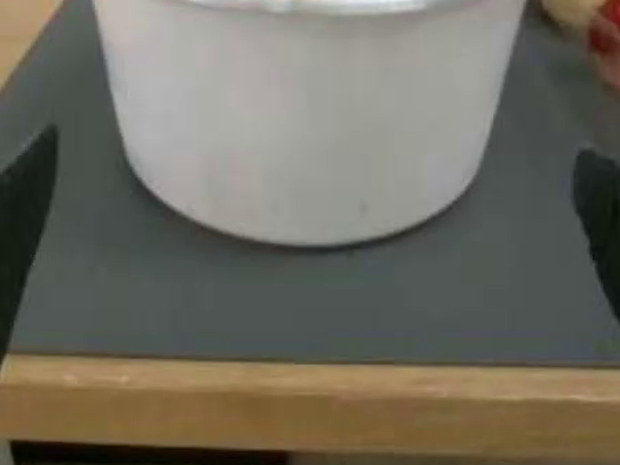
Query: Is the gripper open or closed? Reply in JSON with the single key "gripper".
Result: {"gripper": "open"}
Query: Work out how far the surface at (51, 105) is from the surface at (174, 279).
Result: 5.9 in.
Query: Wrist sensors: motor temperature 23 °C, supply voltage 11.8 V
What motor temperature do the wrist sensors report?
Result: The motor temperature is 23 °C.
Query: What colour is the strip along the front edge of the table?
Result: It is a light wooden brown.
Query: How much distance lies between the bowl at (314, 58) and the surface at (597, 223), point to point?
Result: 5.1 in.
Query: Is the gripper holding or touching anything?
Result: No, the gripper doesn't appear to be holding or touching anything.
